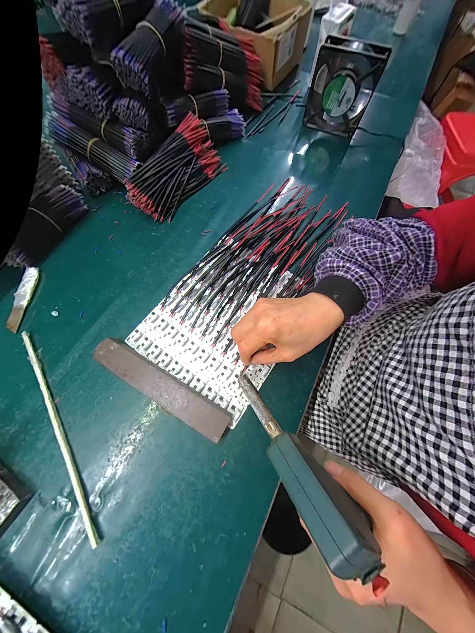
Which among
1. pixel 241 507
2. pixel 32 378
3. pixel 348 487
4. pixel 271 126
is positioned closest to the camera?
pixel 348 487

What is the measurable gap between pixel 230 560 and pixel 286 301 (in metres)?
0.291

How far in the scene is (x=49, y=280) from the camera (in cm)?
32.7

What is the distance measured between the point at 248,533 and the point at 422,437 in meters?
0.209

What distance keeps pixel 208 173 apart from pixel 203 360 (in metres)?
0.375

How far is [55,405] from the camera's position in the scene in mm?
267

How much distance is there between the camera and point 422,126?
0.744 meters

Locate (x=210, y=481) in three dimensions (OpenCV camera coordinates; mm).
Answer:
(-32, 198, 244)

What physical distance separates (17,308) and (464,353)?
53.6cm

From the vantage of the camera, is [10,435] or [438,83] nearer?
[10,435]

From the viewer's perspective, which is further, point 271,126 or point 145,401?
point 271,126

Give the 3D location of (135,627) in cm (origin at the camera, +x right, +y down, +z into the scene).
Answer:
(-10.1, 31.1, 20.3)

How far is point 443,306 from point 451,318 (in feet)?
0.074

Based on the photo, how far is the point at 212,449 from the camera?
25.5 centimetres

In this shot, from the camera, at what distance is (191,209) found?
389 millimetres

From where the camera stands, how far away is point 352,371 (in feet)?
1.036

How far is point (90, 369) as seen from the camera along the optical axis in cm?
28.5

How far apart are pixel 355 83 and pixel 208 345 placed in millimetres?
554

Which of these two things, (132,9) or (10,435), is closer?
(10,435)

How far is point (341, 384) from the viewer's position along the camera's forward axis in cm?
32.0

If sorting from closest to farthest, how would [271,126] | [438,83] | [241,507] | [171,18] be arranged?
[241,507] < [171,18] < [271,126] < [438,83]

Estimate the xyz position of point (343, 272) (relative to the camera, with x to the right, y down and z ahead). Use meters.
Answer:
(0.128, -0.053, 0.245)

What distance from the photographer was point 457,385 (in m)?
0.166
